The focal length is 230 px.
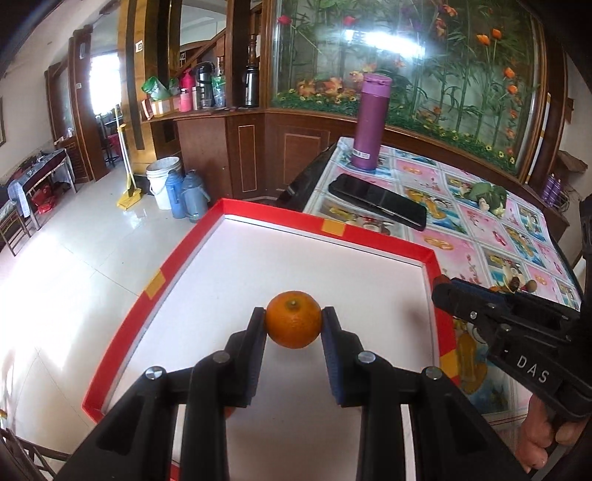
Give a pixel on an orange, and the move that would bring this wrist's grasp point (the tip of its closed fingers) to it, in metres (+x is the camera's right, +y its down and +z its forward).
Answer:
(293, 319), offset (0.001, -0.002, -0.018)

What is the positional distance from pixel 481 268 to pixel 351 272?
0.229 metres

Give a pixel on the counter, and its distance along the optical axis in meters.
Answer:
(481, 236), 0.320 meters

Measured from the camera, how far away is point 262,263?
0.226 metres

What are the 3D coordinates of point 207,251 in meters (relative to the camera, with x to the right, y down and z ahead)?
(-0.090, -0.004, 0.231)

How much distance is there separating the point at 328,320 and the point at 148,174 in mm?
1854

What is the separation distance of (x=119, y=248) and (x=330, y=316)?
5.793 ft

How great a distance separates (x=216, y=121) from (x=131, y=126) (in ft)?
3.394

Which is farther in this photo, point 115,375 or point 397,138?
point 397,138

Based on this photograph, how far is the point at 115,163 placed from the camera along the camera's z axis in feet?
8.314

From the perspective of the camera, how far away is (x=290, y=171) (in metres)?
1.458

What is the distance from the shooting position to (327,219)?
0.245m

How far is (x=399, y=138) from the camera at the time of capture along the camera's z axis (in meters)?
1.062

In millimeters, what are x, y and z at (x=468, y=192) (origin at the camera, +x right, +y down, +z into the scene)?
(440, -156, 426)

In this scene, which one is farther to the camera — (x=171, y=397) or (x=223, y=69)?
(x=223, y=69)

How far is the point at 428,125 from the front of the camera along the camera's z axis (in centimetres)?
101.2

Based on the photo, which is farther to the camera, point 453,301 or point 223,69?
point 223,69

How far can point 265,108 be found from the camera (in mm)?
1202

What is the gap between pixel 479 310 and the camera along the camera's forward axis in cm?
10.1
